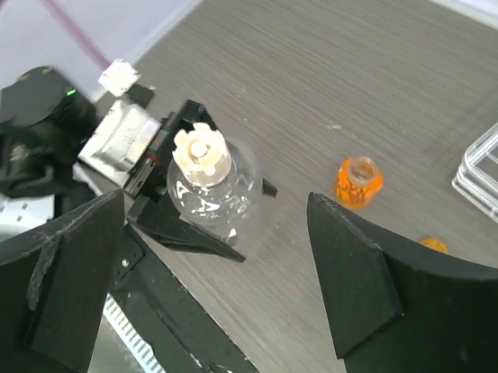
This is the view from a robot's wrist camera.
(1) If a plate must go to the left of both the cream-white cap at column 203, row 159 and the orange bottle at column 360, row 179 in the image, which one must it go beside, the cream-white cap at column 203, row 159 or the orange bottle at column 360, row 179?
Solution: the cream-white cap
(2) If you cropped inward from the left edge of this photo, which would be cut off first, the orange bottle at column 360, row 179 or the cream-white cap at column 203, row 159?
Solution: the cream-white cap
